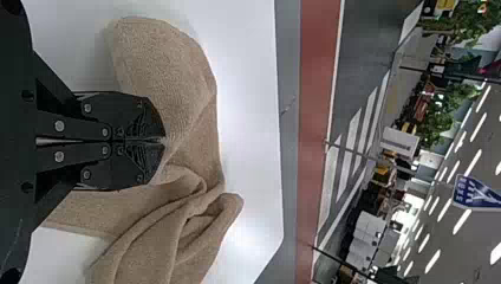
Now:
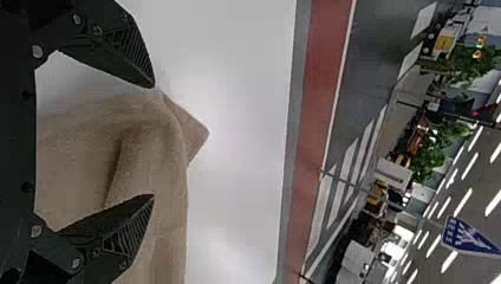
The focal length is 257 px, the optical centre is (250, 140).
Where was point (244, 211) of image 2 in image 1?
[239, 163]
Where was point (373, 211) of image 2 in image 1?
[382, 181]
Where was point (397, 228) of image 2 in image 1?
[407, 197]
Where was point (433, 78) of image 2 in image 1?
[436, 40]
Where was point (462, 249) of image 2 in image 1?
[473, 206]
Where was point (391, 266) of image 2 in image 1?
[403, 234]
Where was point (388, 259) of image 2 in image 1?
[399, 227]
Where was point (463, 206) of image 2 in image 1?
[473, 166]
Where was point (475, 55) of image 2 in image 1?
[480, 9]
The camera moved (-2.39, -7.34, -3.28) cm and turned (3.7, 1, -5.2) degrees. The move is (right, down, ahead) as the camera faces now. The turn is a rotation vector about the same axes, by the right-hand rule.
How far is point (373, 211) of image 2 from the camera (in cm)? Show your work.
In image 1: (382, 181)
Lens distortion: small
Without the rotation = (382, 181) rotated by (-3.7, -1, 5.2) degrees = (373, 209)
Shift in y = 209 - 211 = -2 px, too small to triangulate
Depth ~ 835.0 cm
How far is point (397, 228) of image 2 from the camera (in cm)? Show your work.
In image 1: (407, 197)
Lens distortion: small
Without the rotation = (407, 197) rotated by (-3.7, -1, 5.2) degrees = (397, 228)
Shift in x = 397 - 397 = 0 px, too small to triangulate
Depth ~ 890.3 cm
